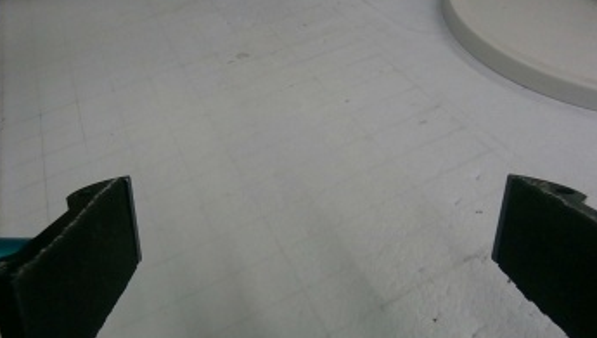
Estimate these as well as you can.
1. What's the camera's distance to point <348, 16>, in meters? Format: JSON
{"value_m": 0.284}
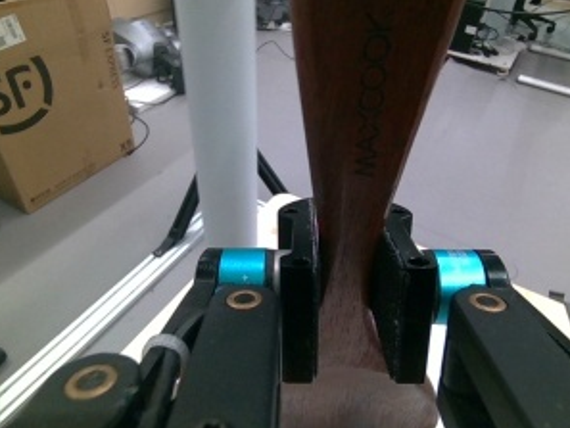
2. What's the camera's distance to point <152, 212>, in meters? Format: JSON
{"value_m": 1.518}
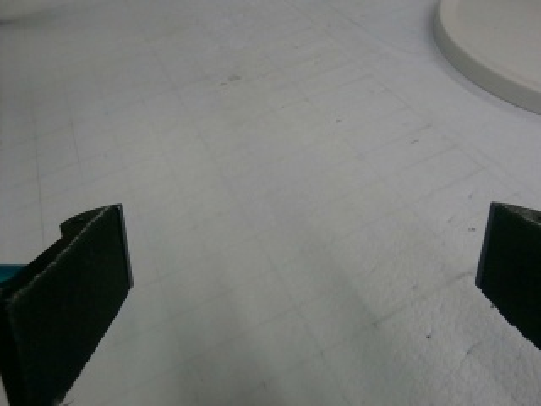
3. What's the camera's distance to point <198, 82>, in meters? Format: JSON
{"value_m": 0.255}
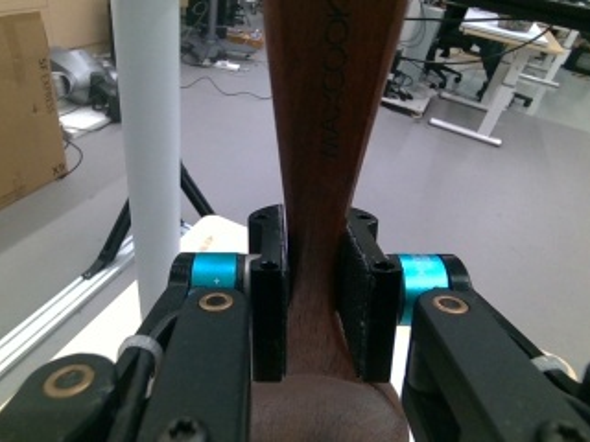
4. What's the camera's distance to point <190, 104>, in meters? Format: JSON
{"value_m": 2.431}
